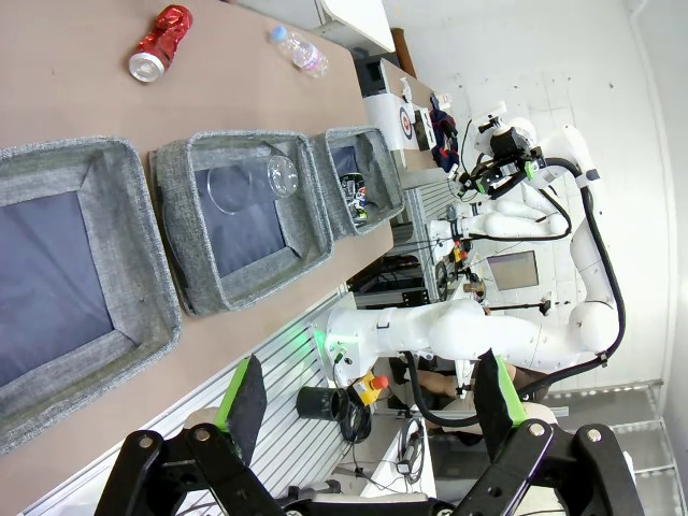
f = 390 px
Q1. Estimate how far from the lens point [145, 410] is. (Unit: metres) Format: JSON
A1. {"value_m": 0.40}

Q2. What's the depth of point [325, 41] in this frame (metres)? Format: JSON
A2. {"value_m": 0.90}

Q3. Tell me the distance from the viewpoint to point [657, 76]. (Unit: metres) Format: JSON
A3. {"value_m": 2.15}

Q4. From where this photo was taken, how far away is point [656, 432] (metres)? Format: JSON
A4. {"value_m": 2.34}

